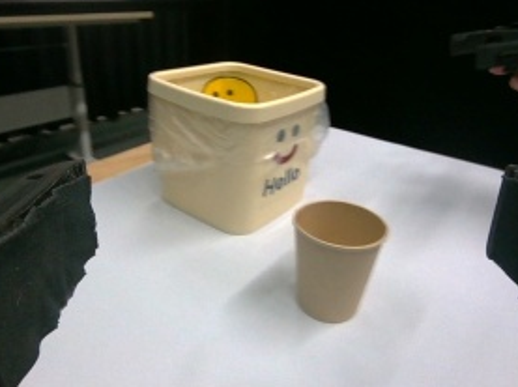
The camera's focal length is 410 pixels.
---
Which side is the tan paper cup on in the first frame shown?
Right.
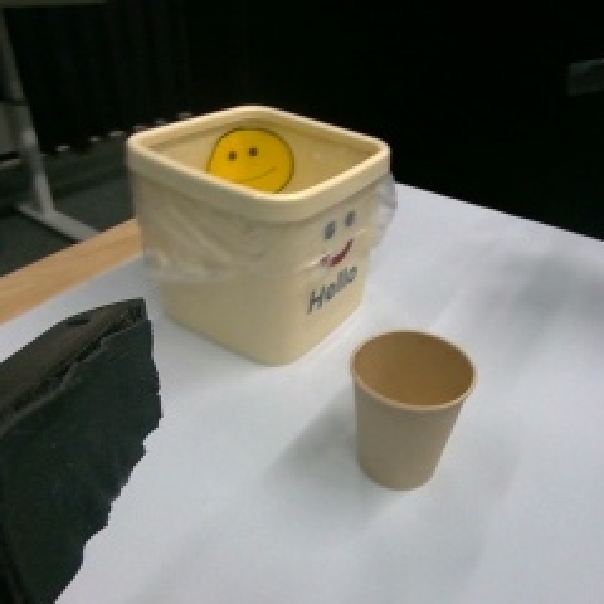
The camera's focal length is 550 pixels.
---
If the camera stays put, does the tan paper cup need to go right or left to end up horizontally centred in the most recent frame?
Left.
